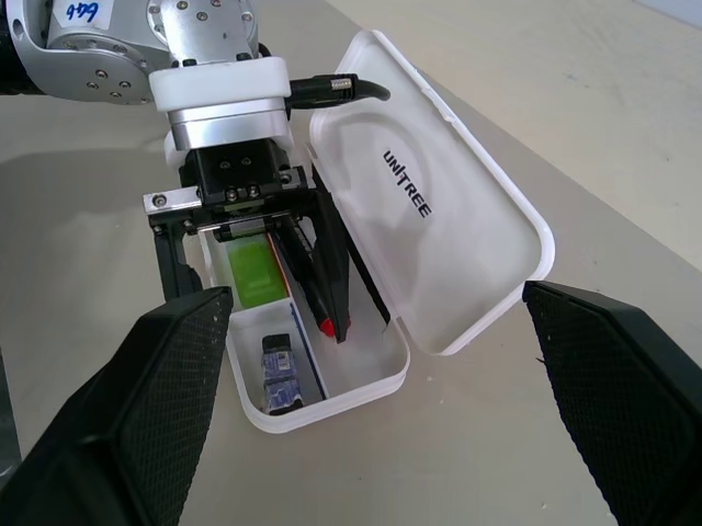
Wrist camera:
(1) How far does the open case near 428,219 sit from pixel 228,128 (cm)?
Solution: 10.6 centimeters
(2) is pixel 374,323 behind pixel 520,157 depth-wise
Solution: no
(3) distance camera pixel 556,44
Answer in cm.
Solution: 47.1 centimeters
(4) the depth at the open case near 428,219 (cm)?
Solution: 22.2 centimeters
(5) hey which is further back, pixel 395,68 or pixel 228,128
Solution: pixel 395,68
(6) How far is pixel 544,259 from where the picture was taken (cm)?
Solution: 16.7 centimeters
(7) At what distance from the camera does pixel 121,253 appear (cm)?
Solution: 25.5 centimeters
